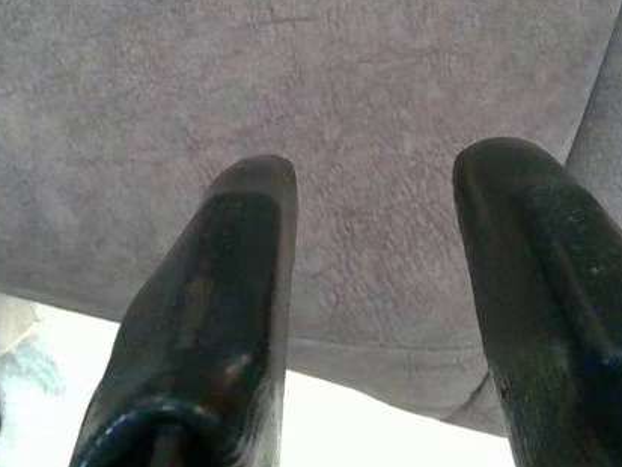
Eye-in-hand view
the surface at [429, 17] z distance from camera ... 21.0 centimetres
range to the surface at [303, 308] ... 25.0 centimetres
measured depth of the surface at [496, 86] ... 22.0 centimetres
the surface at [252, 101] distance to camera ... 21.1 centimetres
the surface at [45, 59] z-depth ... 20.3 centimetres
the surface at [592, 71] depth value ... 22.7 centimetres
depth reading for the surface at [610, 189] ... 23.7 centimetres
real distance the surface at [303, 308] to the surface at [610, 189] ... 12.8 centimetres
